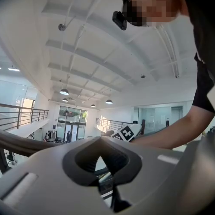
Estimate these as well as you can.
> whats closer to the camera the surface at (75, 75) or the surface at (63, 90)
The surface at (63, 90).
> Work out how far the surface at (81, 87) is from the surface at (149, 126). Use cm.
~636 centimetres.
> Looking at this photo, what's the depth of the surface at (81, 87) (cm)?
~483 centimetres.
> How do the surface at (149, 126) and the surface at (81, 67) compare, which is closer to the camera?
The surface at (81, 67).
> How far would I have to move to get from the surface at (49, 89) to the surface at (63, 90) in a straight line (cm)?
~303 centimetres.
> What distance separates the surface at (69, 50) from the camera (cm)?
~184 centimetres.
